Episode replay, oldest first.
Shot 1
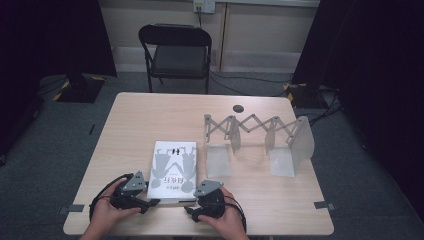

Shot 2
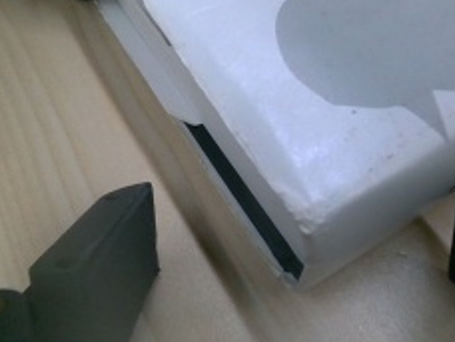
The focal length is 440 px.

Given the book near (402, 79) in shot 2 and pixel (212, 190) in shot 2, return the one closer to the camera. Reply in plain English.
It looks like the book near (402, 79) in shot 2 is nearer.
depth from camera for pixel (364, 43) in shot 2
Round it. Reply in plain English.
Roughly 7 cm.
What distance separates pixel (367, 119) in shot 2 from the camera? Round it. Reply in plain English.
Looks like 7 cm.
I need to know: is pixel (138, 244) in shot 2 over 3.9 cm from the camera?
yes
